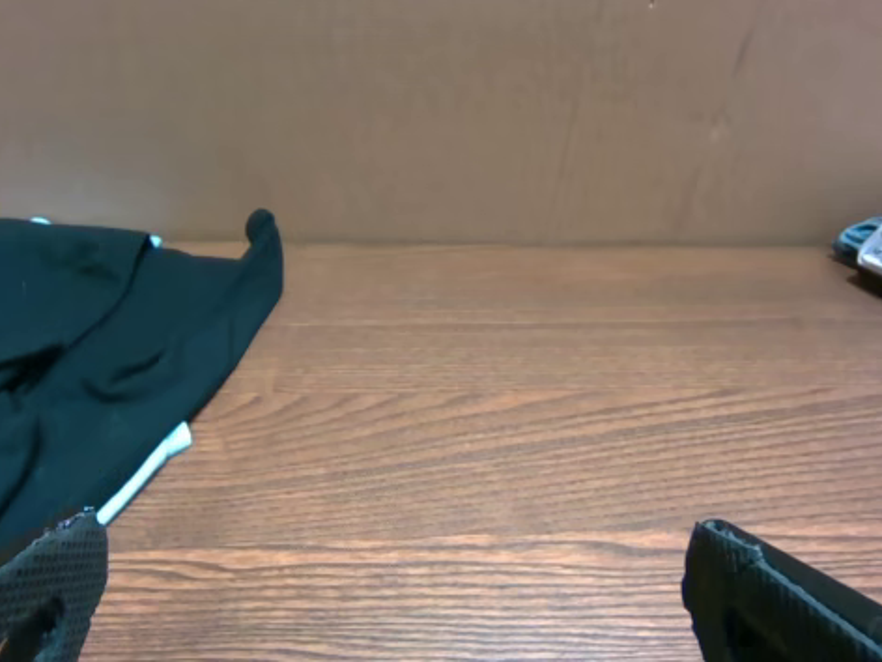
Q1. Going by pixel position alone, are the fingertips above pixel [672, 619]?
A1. Yes.

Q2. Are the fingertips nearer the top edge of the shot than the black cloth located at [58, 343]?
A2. No.

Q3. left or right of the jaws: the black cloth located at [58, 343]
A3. Easy: left.

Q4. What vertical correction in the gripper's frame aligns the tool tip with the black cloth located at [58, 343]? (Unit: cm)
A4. Move the gripper 11.1 cm down.

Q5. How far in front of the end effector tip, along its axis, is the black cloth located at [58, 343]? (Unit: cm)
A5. Approximately 27.9 cm.

